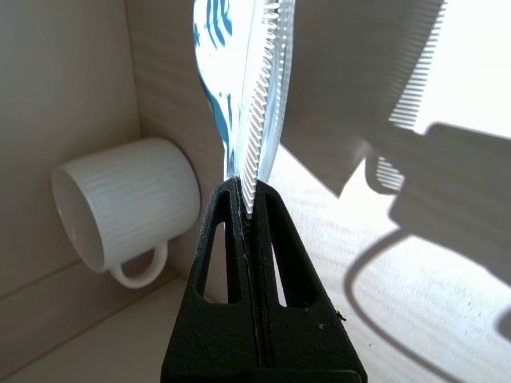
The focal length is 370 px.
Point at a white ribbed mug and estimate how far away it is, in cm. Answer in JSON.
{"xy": [131, 204], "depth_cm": 28.0}
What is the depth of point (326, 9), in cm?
18.5
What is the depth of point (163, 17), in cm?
27.7
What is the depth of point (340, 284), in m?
0.24
